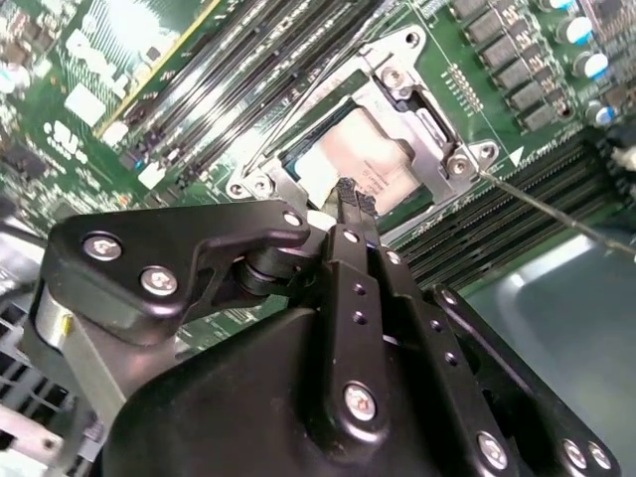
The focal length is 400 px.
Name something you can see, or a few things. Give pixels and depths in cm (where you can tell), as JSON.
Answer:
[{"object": "cpu", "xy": [370, 159], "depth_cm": 16.1}, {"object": "motherboard", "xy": [59, 40], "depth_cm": 14.9}, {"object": "thin latch wire", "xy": [538, 205]}]

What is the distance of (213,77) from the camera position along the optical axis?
15.1cm

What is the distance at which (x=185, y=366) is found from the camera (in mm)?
64

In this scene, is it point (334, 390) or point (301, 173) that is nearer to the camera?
point (334, 390)

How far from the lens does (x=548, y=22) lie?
13.9 cm

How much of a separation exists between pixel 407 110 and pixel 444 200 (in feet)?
0.154

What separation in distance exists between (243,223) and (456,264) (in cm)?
12.8

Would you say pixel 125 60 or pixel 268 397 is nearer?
pixel 268 397

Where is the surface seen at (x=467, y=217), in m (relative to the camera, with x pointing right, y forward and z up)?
(0.068, 0.178, 0.009)

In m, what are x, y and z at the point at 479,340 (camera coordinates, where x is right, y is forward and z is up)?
(0.043, 0.104, -0.028)

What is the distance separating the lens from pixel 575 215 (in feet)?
0.576

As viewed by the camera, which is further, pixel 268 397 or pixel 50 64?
pixel 50 64

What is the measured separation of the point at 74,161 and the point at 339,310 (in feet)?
0.509

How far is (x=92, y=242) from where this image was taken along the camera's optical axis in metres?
0.072

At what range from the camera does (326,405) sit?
60 mm

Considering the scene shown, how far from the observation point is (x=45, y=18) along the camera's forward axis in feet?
0.477

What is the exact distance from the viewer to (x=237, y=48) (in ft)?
0.477

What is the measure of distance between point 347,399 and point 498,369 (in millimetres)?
55
